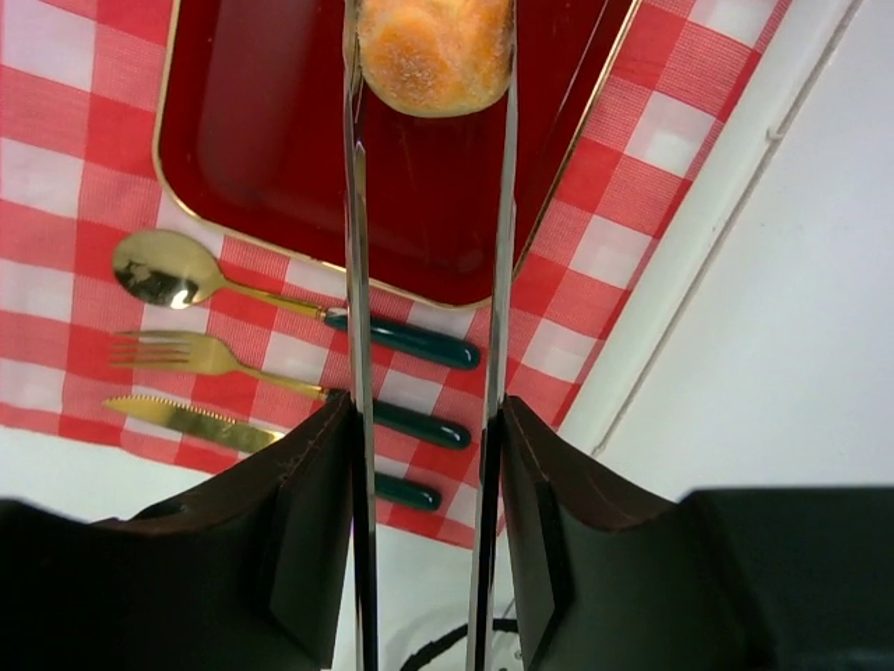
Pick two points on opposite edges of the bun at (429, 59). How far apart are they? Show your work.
Real size ≈ 4.7 cm
Edge pixels: (359, 59), (509, 59)
Size in pixels = 509 - 359 = 150 px
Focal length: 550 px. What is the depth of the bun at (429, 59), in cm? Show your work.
Distance from the camera = focal length × real size / size in pixels = 550 × 4.7 / 150 = 17.2 cm
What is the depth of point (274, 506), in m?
0.07
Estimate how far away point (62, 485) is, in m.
0.33
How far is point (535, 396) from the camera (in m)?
0.30
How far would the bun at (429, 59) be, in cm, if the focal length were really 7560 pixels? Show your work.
Distance from the camera = focal length × real size / size in pixels = 7560 × 4.7 / 150 = 236.9 cm
